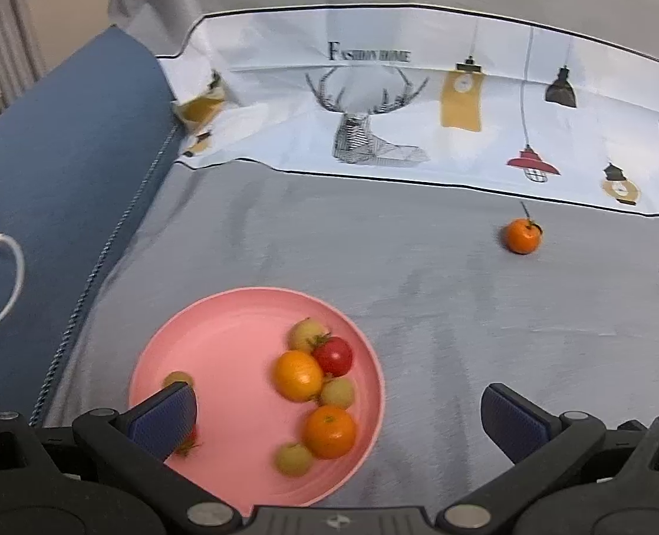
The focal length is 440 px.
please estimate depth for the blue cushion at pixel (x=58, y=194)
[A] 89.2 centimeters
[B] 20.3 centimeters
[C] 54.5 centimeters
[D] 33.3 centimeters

D

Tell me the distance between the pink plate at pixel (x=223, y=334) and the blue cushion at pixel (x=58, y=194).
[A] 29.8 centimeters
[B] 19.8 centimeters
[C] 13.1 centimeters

B

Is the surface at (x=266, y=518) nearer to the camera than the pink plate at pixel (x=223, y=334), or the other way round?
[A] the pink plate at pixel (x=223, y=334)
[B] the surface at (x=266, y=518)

B

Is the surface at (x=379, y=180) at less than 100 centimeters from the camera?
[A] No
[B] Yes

B

